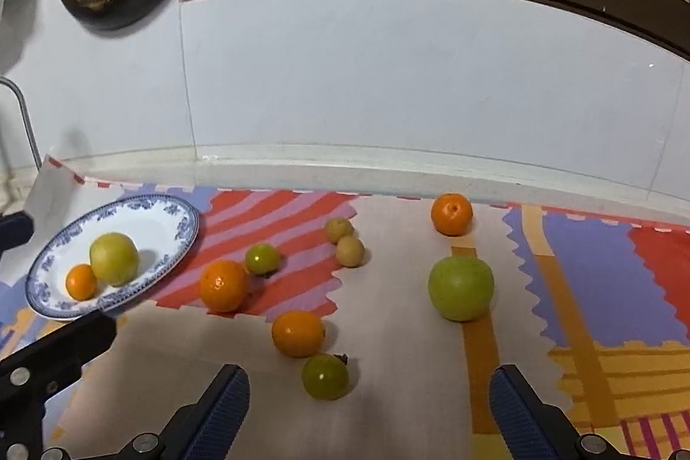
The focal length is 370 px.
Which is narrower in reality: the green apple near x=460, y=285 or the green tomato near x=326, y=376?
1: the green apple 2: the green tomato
2: the green tomato
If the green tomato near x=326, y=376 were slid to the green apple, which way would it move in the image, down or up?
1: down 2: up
2: up
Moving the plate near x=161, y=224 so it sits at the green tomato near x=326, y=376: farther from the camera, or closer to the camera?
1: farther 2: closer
2: closer
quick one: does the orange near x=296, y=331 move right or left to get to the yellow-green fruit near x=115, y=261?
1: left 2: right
1: left
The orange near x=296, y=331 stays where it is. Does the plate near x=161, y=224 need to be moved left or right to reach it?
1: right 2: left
1: right
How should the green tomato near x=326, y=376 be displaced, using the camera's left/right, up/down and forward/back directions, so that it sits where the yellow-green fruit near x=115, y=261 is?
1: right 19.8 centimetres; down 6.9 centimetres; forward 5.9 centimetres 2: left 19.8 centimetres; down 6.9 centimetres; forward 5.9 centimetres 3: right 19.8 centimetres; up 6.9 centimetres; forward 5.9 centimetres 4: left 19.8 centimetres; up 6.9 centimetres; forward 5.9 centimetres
4: left 19.8 centimetres; up 6.9 centimetres; forward 5.9 centimetres
